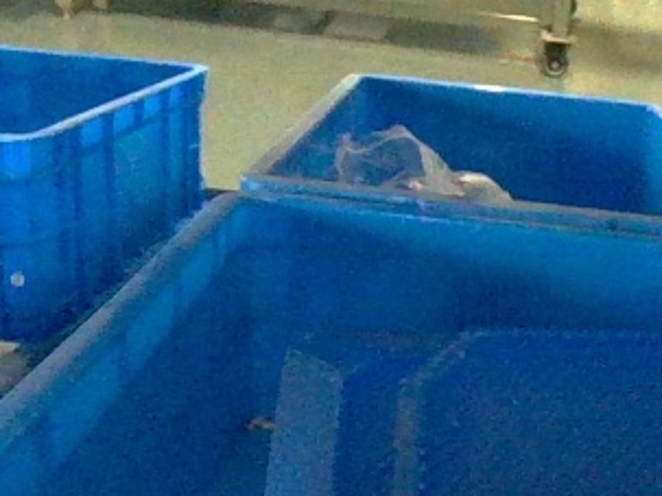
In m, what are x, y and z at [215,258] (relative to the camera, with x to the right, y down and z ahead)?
(-0.062, 0.007, 0.497)

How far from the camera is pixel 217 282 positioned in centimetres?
49.9

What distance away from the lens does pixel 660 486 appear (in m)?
0.064

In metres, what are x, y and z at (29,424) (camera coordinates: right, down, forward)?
(-0.097, 0.058, 0.293)

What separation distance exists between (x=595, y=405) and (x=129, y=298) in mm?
341

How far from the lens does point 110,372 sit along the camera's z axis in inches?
14.12

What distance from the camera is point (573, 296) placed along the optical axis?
0.534m

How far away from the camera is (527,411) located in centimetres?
7.0

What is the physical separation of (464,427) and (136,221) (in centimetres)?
81.1

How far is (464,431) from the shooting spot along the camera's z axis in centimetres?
6.9

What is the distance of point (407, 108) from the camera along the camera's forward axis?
98.7 centimetres

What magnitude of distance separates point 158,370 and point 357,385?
1.157 ft

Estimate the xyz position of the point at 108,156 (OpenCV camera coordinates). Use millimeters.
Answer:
(-185, -75, 783)

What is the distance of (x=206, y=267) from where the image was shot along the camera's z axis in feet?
1.570

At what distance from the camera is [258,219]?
0.548 meters
